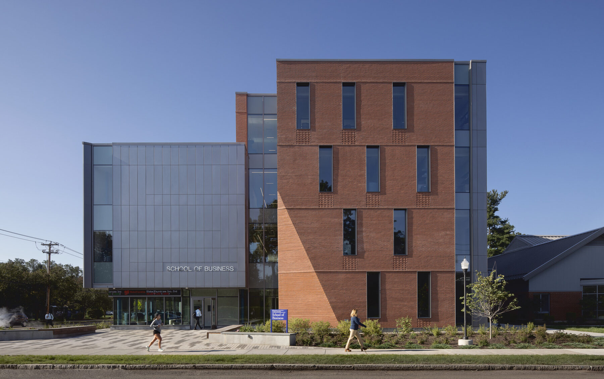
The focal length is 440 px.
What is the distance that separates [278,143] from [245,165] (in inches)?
265

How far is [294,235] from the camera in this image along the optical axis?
86.8 feet

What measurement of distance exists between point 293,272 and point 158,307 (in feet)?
42.6

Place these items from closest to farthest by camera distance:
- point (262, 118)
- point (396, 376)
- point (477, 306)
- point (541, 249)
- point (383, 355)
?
point (396, 376)
point (383, 355)
point (477, 306)
point (262, 118)
point (541, 249)

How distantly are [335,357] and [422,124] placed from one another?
16.2 meters

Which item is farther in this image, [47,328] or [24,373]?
[47,328]

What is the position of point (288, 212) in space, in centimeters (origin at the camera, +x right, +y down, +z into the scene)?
(-85, 141, 2655)

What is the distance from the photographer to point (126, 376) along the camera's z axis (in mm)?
13805

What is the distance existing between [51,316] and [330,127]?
2956 cm

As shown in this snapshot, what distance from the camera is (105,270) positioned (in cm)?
3209

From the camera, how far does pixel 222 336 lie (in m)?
21.6

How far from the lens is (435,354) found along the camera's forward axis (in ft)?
54.1

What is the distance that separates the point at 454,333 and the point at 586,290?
17.7 metres

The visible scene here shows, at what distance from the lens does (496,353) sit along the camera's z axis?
16.9 meters

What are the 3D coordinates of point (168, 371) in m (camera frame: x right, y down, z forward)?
(-4.44, 6.08, 14.52)

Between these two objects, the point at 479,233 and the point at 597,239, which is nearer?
the point at 479,233

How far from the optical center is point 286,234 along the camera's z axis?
26.7 m

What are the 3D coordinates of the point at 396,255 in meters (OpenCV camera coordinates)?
(5.65, 3.93, 26.06)

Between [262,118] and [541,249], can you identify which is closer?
[262,118]

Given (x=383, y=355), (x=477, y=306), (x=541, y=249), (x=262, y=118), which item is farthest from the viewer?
(x=541, y=249)

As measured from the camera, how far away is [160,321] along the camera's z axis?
18953mm

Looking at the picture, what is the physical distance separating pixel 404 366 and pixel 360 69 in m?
18.3

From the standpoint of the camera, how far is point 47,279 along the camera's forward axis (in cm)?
5672
